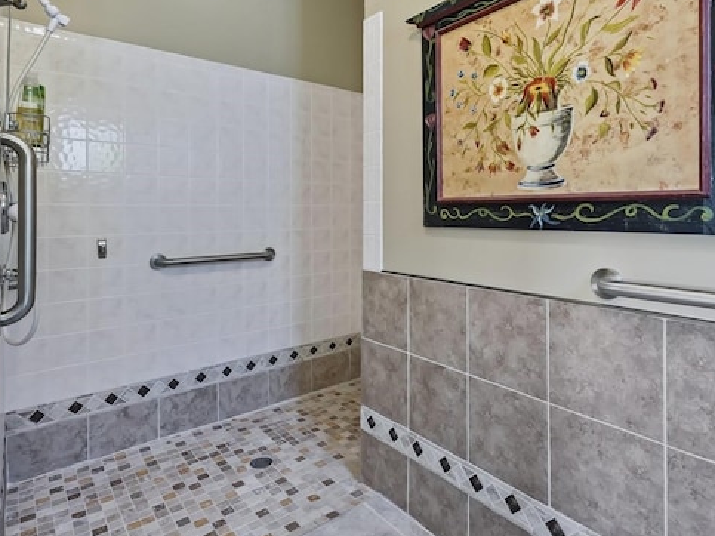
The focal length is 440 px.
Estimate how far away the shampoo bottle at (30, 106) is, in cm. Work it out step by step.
Edge pixels: (33, 74), (33, 146)
Real size ≈ 24.5 cm
Size in the image = 146 − 74 = 72 px
Depth = focal length × real size ÷ size in the image = 440 × 24.5 ÷ 72 = 149.7 cm
